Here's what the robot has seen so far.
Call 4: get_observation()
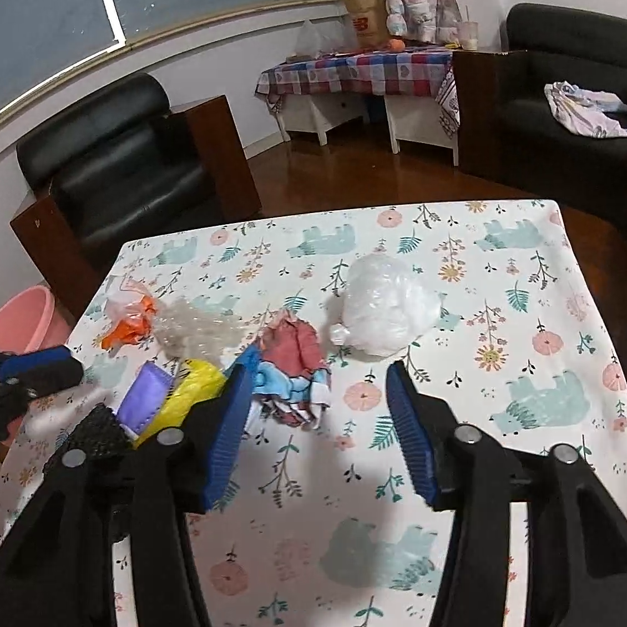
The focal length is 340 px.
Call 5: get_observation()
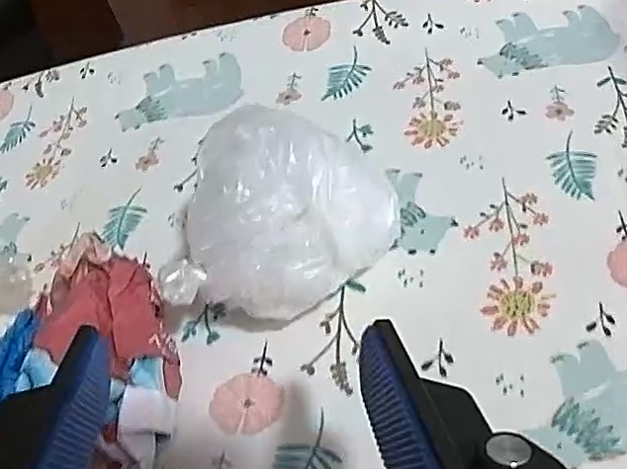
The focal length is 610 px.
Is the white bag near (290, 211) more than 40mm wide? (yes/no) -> yes
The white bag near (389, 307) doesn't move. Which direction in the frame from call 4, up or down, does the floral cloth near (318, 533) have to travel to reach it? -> up
